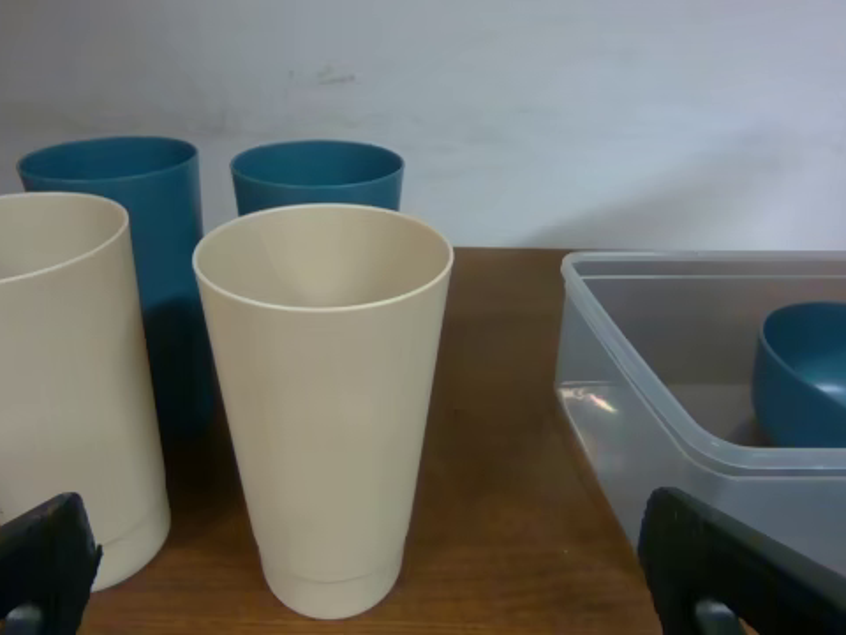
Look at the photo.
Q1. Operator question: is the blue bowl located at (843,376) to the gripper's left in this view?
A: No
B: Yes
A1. A: No

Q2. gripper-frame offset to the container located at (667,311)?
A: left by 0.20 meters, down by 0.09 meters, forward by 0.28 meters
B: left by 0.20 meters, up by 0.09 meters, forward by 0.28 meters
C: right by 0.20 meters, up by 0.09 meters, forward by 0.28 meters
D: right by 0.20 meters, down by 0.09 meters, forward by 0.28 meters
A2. D: right by 0.20 meters, down by 0.09 meters, forward by 0.28 meters

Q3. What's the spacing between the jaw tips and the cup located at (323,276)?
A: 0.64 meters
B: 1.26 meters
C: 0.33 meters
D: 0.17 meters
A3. D: 0.17 meters

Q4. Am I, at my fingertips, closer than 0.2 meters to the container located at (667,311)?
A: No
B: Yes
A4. A: No

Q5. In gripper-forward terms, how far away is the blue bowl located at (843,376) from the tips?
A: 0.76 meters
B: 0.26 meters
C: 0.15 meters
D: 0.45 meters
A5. B: 0.26 meters

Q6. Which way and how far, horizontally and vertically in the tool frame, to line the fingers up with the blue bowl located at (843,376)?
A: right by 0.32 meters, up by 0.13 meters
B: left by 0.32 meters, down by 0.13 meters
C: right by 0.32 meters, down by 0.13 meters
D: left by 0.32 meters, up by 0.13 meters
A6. C: right by 0.32 meters, down by 0.13 meters

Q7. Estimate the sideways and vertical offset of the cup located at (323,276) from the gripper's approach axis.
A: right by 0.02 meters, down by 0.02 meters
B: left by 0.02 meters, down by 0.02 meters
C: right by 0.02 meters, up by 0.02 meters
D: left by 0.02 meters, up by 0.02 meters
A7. B: left by 0.02 meters, down by 0.02 meters

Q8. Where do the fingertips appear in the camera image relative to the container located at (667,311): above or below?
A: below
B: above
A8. A: below

